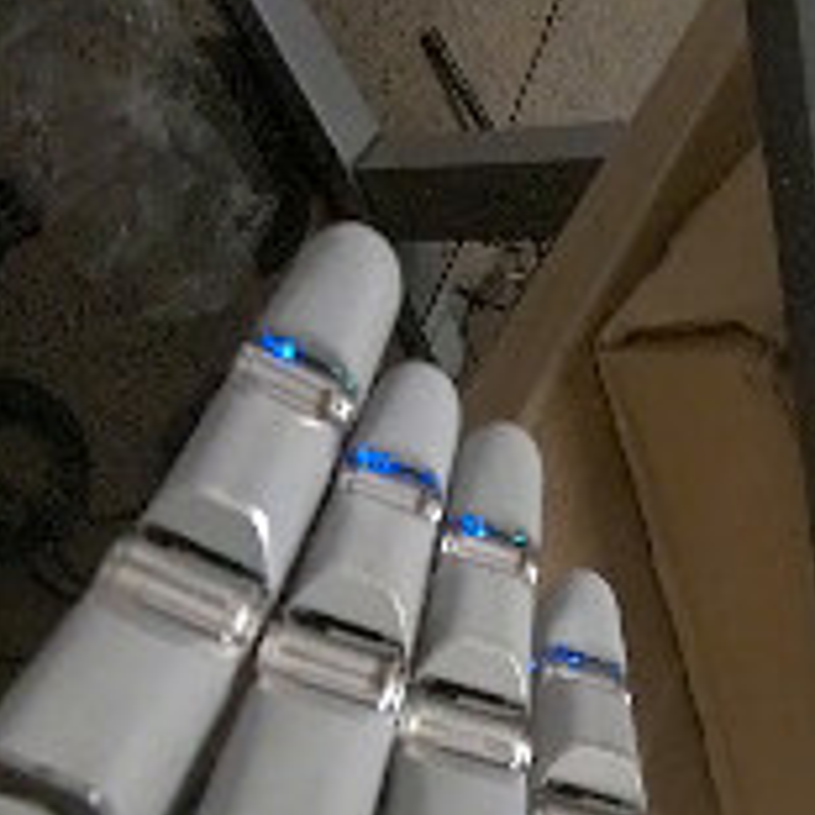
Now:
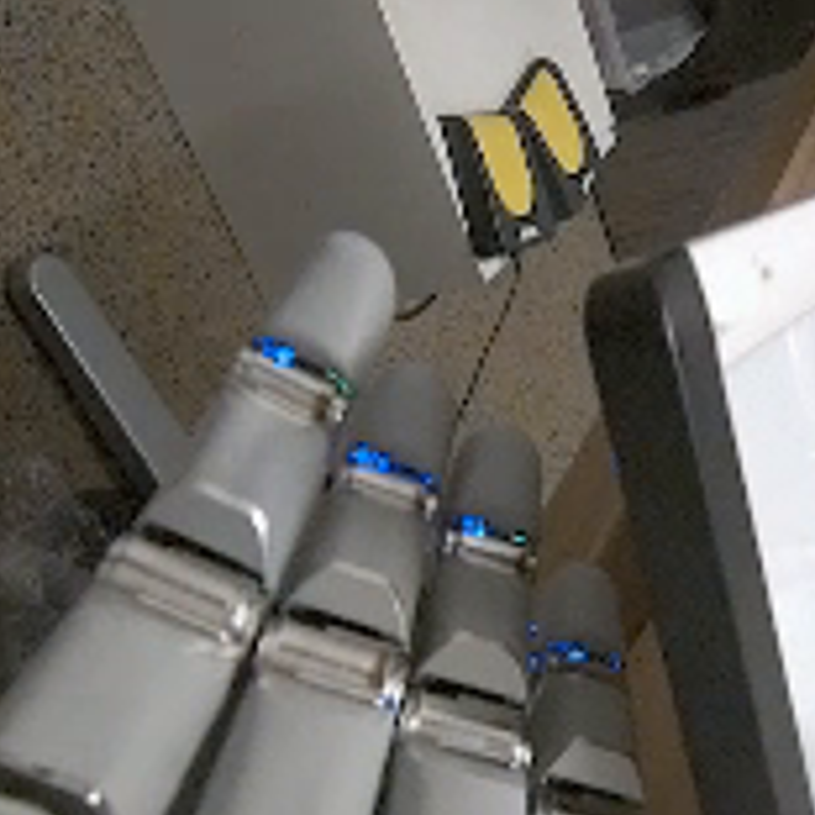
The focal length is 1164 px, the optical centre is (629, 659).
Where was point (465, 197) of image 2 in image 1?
out of view
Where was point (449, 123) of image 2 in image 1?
out of view
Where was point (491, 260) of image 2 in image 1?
out of view
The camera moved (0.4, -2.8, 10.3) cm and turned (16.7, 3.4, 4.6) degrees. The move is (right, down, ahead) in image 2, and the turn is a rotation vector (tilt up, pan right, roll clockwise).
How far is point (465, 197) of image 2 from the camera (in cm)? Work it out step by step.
In image 1: out of view, so can't triangulate
Depth ≈ 126.8 cm
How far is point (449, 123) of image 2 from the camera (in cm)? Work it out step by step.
In image 1: out of view, so can't triangulate
Depth ≈ 124.8 cm
